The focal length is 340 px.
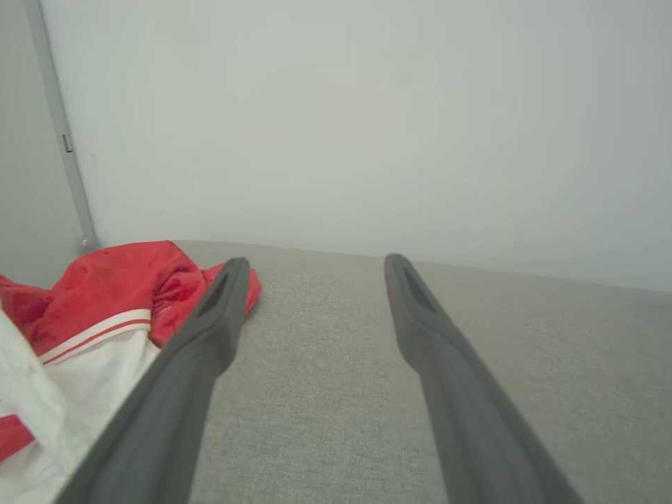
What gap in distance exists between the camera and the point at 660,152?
55.7 cm

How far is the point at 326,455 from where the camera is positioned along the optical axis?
0.749 feet

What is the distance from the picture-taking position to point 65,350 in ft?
0.80

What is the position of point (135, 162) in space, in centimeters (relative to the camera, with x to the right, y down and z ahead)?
(-41.8, -18.6, 69.5)

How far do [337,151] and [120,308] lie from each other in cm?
46.2

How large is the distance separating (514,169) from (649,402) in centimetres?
42.5

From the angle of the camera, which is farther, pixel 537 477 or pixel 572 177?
pixel 572 177

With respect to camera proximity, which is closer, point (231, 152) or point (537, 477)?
point (537, 477)

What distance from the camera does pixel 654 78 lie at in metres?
0.52

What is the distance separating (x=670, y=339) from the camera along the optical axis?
1.170ft

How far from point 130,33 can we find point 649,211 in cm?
99.1

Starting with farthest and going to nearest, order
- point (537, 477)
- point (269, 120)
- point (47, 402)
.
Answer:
1. point (269, 120)
2. point (47, 402)
3. point (537, 477)

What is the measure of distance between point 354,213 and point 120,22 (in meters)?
0.55

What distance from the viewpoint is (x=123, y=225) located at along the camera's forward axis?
76.5cm

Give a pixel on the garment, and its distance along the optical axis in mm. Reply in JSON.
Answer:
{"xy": [68, 336], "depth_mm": 252}

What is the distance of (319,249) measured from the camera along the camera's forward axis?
71.4 centimetres

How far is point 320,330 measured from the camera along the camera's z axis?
13.35 inches

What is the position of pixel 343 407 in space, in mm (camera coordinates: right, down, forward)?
(5, 117, 260)
